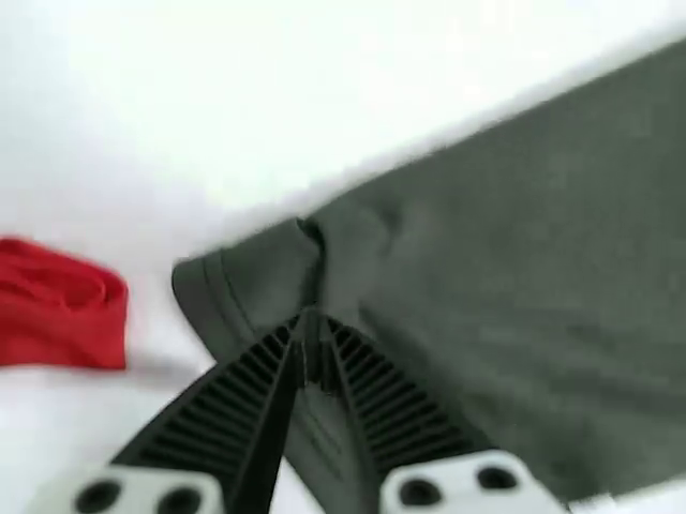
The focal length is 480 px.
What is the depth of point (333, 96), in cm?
14.2
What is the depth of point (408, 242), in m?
0.16
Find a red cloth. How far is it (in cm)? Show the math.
Pixel: (62, 304)
Edge pixels: (60, 365), (64, 254)
Apparent span = sqrt((64 - 60)**2 + (365 - 254)**2) = 111 px
True span ~ 3.7 cm
Depth = focal length * true span / apparent span = 480 * 3.7 / 111 = 16.0 cm
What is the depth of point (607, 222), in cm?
15.8
